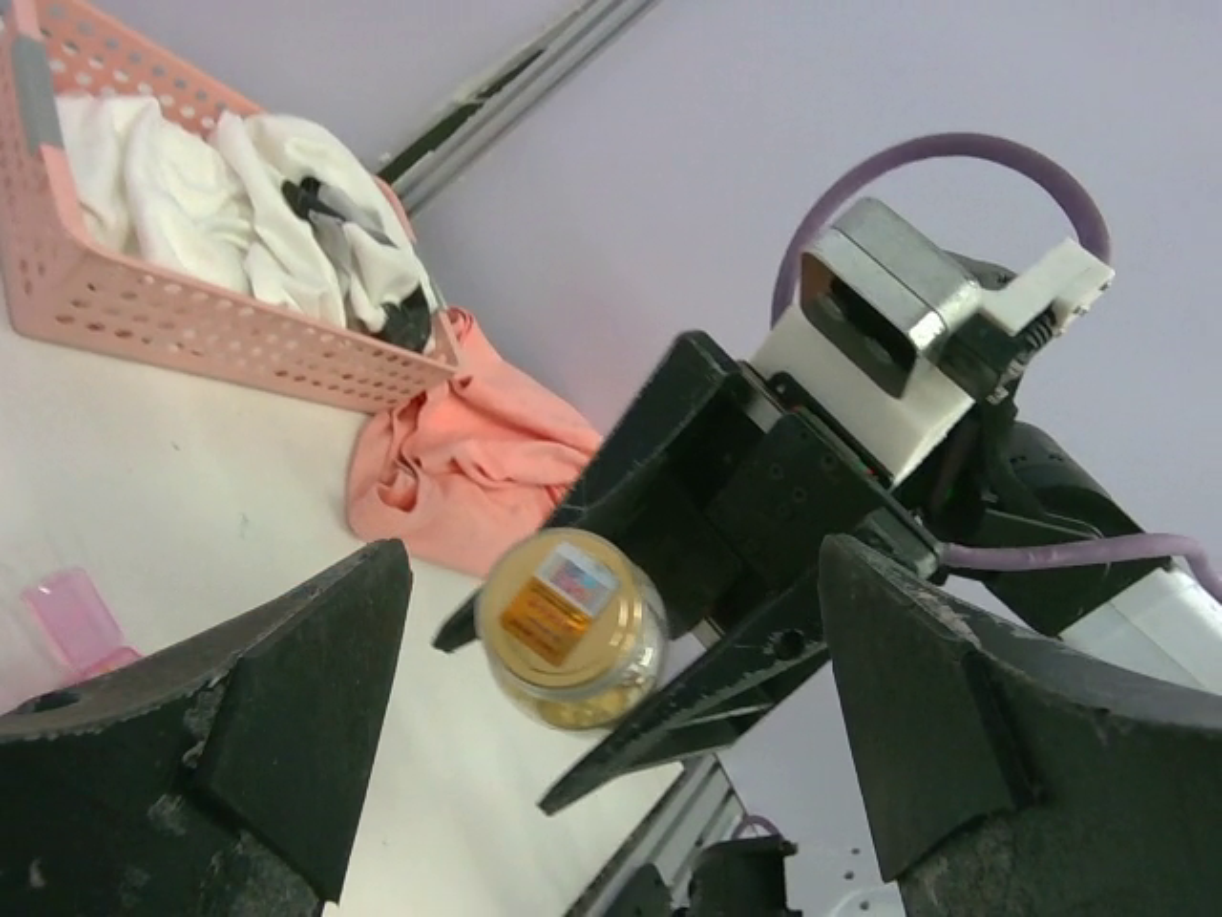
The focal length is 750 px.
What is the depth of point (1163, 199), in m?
0.621
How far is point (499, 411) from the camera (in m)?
0.678
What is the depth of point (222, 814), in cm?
7.9
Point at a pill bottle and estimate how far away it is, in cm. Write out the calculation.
Pixel: (569, 619)
Endpoints: (506, 694), (635, 566)
Size in the image = √((635 - 506)² + (694 - 566)²) = 182 px
True size ≈ 4.5 cm
Distance = focal length × true size / size in the image = 750 × 4.5 / 182 = 18.5 cm
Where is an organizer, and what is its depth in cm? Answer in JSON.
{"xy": [79, 295], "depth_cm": 37.8}
